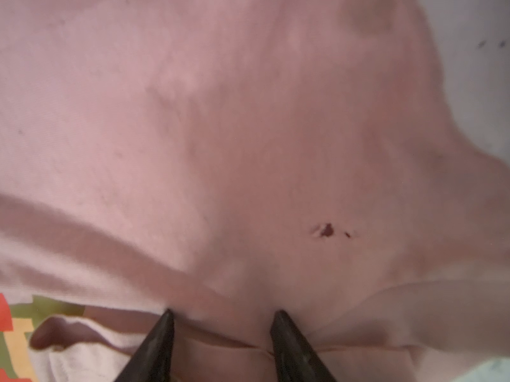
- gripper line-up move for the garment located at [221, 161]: 0.1 cm right, 6.3 cm up.
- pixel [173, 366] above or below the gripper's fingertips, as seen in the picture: Below.
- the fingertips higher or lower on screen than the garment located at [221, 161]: Lower.
